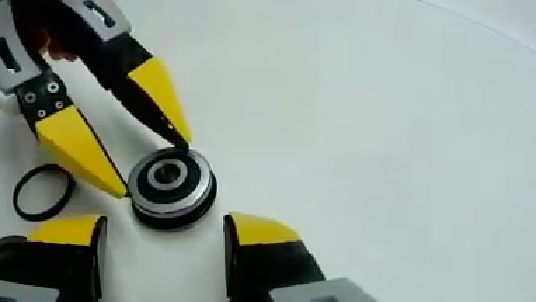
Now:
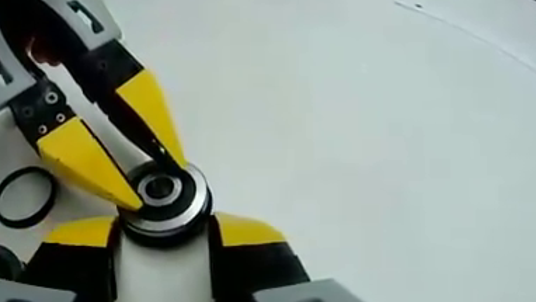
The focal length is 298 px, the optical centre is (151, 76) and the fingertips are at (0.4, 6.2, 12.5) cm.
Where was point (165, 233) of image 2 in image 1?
[171, 215]
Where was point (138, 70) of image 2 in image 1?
[147, 58]
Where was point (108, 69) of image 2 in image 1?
[121, 57]
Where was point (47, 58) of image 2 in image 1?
[64, 53]
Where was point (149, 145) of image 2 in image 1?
[159, 124]
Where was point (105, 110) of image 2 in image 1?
[118, 96]
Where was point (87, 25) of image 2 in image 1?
[101, 21]
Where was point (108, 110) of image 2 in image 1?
[121, 95]
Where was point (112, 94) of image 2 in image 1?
[125, 79]
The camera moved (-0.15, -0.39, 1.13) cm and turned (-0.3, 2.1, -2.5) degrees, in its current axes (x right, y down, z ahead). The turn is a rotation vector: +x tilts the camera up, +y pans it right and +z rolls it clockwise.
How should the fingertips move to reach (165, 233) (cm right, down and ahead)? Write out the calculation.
In image 1: (171, 215)
Lens distortion: too large to triangulate
Depth by eye ≈ 11.0 cm
Right of the camera ≈ 0.6 cm
Down from the camera ≈ 6.5 cm
From the fingertips = (right, down, depth) - fingertips = (0.6, 6.5, 11.0) - (0.4, 6.2, 12.5) = (0.2, 0.3, -1.5) cm
Between the fingers? yes
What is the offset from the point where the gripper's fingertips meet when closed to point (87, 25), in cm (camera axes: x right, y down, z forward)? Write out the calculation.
In image 1: (101, 21)
Lens distortion: small
Corrected for the turn = (101, 21) rotated by (0.3, -2.1, 2.5) degrees = (92, 17)
Parallax in y = 17 - 25 = -8 px, too small to triangulate
Depth by eye ≈ 14.7 cm
Right of the camera = (x - centre x) × depth / focal length = (87 - 151) × 14.7 / 298 = -3.2 cm
Down from the camera = (y - centre y) × depth / focal length = (25 - 76) × 14.7 / 298 = -2.5 cm
From the fingertips = (right, down, depth) - fingertips = (-3.2, -2.5, 14.7) - (0.4, 6.2, 12.5) = (-3.6, -8.7, 2.2) cm
Between the fingers? no
